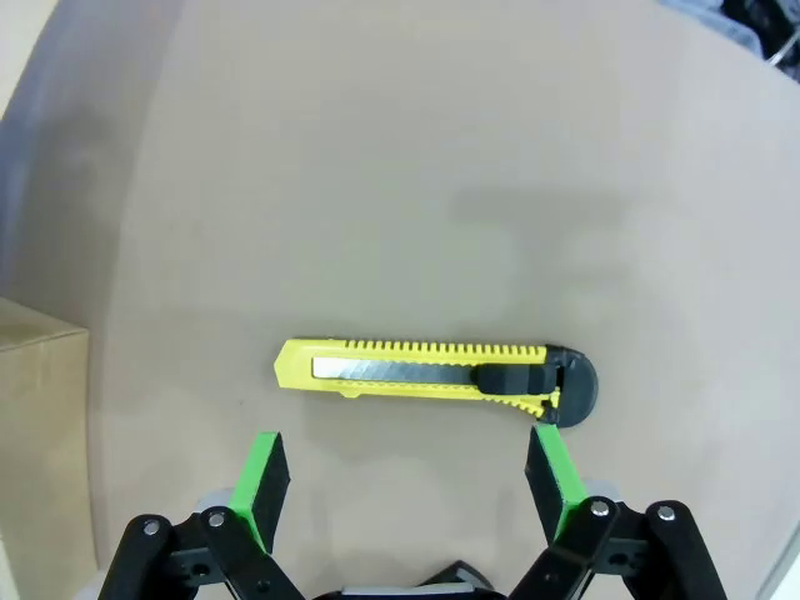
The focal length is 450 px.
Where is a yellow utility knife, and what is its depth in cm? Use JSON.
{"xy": [548, 380], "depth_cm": 19.1}
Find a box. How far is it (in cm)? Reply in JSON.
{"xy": [45, 518], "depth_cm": 17.7}
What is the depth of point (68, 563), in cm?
19.5
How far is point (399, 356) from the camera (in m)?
0.194
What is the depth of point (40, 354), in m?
0.171
